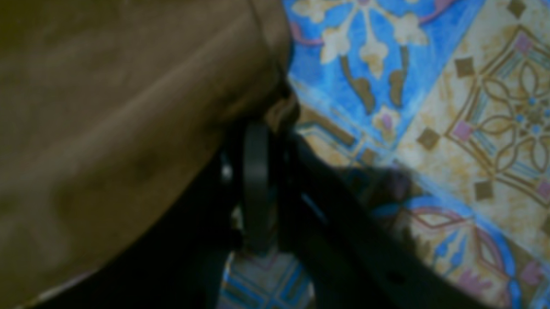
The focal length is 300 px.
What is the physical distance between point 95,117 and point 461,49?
151 millimetres

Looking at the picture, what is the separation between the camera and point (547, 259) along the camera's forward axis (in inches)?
5.18

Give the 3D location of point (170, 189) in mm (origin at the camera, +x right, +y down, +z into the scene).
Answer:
(-40, 14, 113)

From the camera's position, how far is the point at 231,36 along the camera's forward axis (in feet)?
0.369

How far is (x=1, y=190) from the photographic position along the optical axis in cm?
10.8

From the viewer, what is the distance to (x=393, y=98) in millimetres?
128

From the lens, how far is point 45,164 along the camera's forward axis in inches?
4.29

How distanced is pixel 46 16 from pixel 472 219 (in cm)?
18.6

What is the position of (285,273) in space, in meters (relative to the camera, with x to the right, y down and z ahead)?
(0.004, 0.049, 0.121)

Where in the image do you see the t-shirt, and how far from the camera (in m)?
(80, 134), 0.111 m

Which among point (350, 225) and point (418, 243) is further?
point (418, 243)

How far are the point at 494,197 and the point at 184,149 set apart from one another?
12.9 centimetres

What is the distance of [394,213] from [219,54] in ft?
0.309

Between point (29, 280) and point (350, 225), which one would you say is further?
point (29, 280)

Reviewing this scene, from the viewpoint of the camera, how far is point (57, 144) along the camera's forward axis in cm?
11.0

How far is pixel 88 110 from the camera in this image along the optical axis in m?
0.112

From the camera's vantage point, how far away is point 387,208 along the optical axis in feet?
0.412
